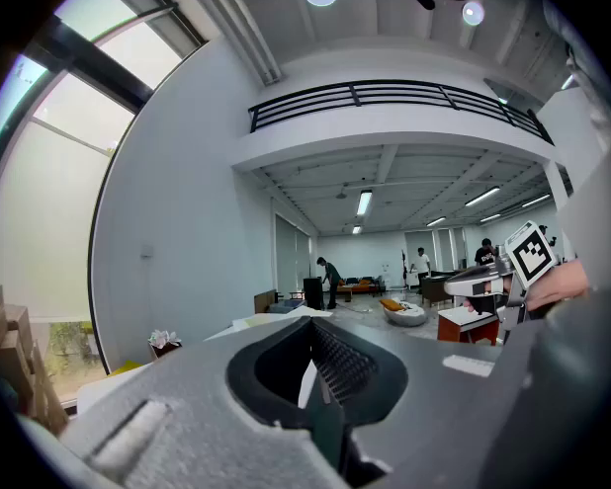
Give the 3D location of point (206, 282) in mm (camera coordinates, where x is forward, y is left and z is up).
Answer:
(1243, 940, -354)

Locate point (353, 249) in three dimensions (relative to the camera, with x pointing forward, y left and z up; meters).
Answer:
(5.078, -1.679, -0.172)

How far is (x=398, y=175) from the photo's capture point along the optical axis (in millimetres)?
2381

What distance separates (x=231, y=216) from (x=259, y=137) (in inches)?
41.69

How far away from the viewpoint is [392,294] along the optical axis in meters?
4.54

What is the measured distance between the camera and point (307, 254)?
5.41 m

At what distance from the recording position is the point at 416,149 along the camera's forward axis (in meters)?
1.65

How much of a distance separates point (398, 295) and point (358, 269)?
1.67 metres

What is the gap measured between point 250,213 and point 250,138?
1032 millimetres

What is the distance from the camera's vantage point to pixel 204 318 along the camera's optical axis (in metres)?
1.15

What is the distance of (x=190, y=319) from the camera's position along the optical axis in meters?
1.01

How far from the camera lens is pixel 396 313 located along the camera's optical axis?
2632mm

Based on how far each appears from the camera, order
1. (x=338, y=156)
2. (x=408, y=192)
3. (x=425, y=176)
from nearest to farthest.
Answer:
(x=338, y=156)
(x=425, y=176)
(x=408, y=192)

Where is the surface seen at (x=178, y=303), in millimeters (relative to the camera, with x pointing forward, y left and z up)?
(935, 1013, -471)

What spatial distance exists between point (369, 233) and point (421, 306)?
2.86 m

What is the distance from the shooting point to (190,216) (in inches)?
44.68

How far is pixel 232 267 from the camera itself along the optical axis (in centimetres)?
163.8

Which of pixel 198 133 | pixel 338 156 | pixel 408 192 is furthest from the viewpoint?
pixel 408 192

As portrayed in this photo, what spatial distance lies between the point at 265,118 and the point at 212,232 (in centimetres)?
193.0

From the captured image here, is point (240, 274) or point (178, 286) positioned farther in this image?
point (240, 274)

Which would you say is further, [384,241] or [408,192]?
[384,241]

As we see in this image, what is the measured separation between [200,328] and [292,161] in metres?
2.37

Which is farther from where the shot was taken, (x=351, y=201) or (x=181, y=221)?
(x=351, y=201)
